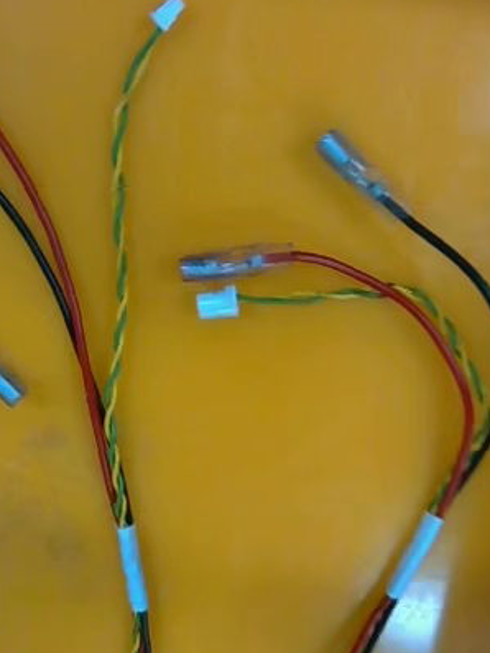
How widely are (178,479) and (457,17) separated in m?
0.11

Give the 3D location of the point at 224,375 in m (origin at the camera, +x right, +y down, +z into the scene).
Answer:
(-0.005, 0.011, 0.140)

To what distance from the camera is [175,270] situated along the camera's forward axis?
13.4 cm

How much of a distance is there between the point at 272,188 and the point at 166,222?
0.02 m

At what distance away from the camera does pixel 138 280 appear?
0.13 metres

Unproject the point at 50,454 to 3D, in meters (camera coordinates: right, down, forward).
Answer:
(-0.044, 0.029, 0.143)

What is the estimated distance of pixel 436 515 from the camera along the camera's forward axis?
14.9 centimetres

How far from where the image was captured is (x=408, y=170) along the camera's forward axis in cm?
13.1

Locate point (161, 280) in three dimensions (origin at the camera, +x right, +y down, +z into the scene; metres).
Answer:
(-0.017, -0.009, 0.134)

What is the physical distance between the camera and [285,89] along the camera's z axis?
4.97 inches

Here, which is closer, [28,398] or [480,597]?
[28,398]

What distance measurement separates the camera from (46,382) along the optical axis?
0.14 meters

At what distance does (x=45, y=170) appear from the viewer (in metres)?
0.13

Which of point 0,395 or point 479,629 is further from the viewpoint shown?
point 479,629

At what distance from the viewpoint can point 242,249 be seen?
0.438 ft

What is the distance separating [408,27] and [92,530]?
12.4 centimetres

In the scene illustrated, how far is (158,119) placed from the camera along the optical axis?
12.6 cm

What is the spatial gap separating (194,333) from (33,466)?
1.91 inches

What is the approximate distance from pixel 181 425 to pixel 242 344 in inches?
0.90

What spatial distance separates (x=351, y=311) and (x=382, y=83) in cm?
4.4
